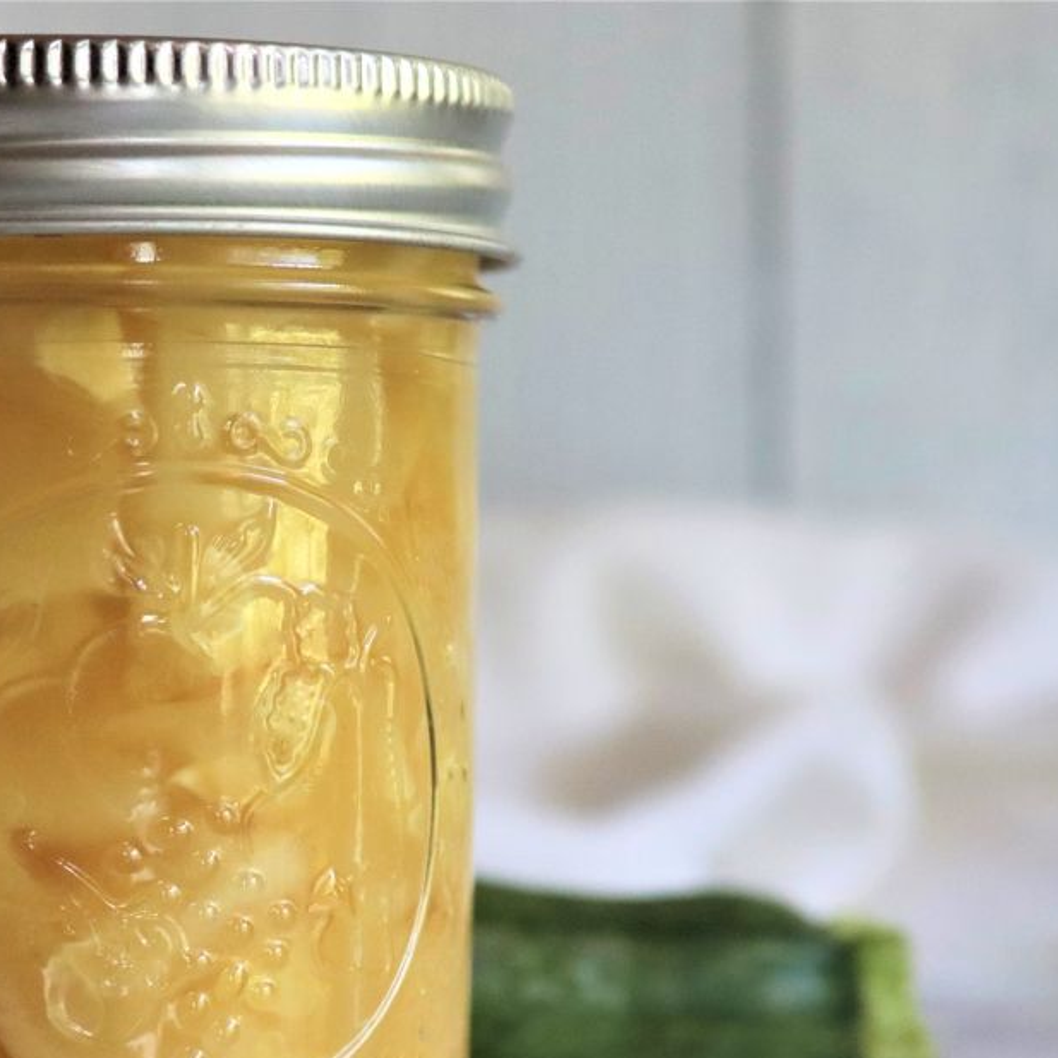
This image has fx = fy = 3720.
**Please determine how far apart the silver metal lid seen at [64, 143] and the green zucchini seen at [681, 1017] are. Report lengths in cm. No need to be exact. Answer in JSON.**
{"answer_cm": 18}

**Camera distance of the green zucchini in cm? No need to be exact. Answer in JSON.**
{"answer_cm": 47}

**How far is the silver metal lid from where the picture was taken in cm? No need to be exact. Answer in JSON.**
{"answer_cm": 34}

